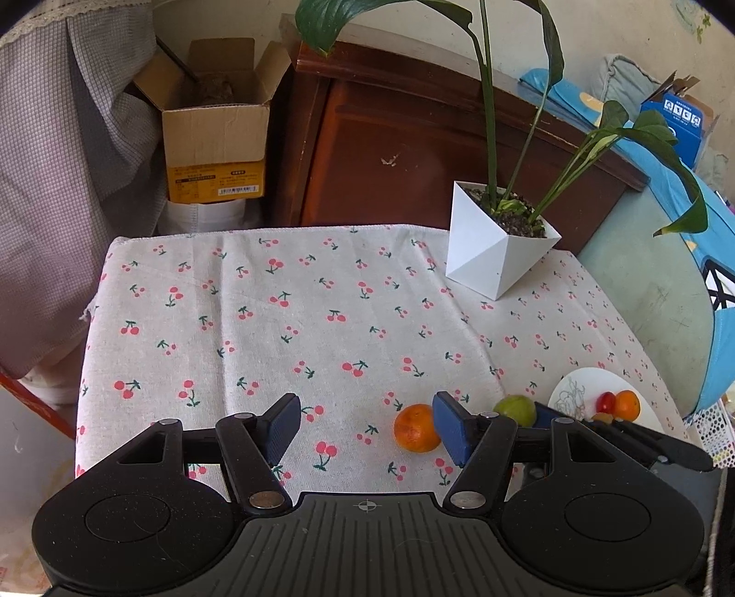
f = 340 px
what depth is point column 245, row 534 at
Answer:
4.9 cm.
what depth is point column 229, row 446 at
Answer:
7.9 cm.
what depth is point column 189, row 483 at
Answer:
6.1 cm.
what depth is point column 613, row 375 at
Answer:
28.5 cm.
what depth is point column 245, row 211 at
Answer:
43.6 cm.
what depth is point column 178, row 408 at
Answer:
17.5 cm.
